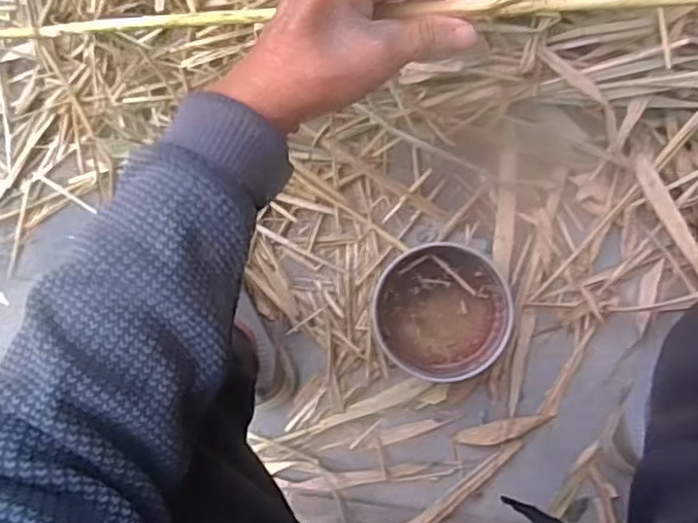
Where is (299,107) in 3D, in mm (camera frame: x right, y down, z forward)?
(-25, -79, 330)

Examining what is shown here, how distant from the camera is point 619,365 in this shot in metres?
0.80

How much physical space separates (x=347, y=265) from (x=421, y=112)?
223 mm

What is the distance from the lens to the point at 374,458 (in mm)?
837

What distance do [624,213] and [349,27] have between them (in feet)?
1.89

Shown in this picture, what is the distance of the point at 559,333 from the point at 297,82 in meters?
0.59

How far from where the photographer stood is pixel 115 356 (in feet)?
0.98

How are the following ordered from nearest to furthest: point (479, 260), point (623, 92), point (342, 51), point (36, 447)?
1. point (36, 447)
2. point (342, 51)
3. point (623, 92)
4. point (479, 260)

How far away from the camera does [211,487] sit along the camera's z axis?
391 mm

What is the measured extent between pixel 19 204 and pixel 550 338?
28.52 inches

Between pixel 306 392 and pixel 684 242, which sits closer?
pixel 684 242

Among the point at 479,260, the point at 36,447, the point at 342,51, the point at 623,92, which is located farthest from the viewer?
the point at 479,260

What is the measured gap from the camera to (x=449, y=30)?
1.140 ft

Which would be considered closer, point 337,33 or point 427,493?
point 337,33

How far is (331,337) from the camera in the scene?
0.83m

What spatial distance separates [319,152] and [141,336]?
53.8 centimetres

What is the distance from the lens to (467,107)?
74.5cm

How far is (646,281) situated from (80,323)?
0.70 meters

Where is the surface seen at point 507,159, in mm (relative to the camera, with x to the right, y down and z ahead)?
(193, -125, 781)

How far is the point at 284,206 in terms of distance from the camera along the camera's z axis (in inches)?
32.76

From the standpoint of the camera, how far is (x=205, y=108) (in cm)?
31.9

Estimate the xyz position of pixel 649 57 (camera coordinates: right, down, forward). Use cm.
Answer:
(31.5, -21.5, 67.5)

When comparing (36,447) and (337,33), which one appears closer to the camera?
(36,447)
